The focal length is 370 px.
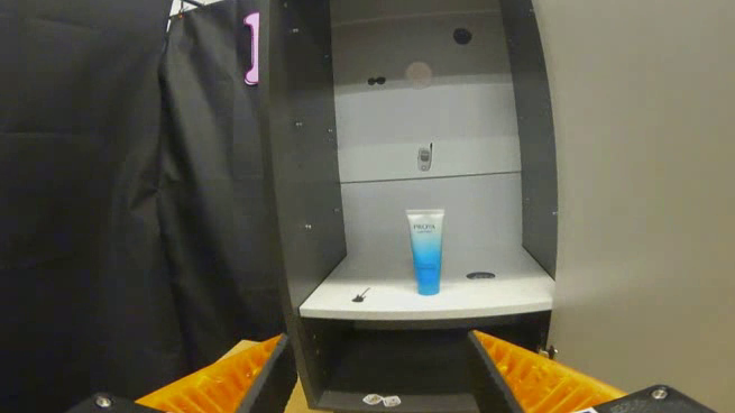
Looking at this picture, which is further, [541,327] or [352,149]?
[352,149]

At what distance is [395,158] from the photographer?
67.8cm

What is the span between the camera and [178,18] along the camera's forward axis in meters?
1.035

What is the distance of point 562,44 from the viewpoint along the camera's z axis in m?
0.323

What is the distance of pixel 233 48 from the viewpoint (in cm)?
105.2

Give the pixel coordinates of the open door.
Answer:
(692, 137)

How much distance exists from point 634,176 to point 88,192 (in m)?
1.101

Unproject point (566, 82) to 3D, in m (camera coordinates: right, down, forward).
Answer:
(0.216, -0.153, 0.338)

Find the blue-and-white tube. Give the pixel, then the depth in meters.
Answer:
[426,251], 0.479 meters

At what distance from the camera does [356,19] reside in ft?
2.205

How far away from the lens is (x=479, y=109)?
0.644 meters

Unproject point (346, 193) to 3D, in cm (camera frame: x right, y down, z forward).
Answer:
(-4.1, -2.8, 70.0)

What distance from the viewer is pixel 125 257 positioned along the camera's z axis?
2.815 feet

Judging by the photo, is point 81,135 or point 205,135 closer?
point 81,135

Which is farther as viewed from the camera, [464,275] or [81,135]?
[81,135]

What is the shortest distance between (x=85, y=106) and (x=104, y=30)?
28.9 centimetres

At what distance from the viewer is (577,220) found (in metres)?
0.349

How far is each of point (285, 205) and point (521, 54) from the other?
0.462 meters

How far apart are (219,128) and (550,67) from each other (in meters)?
0.921
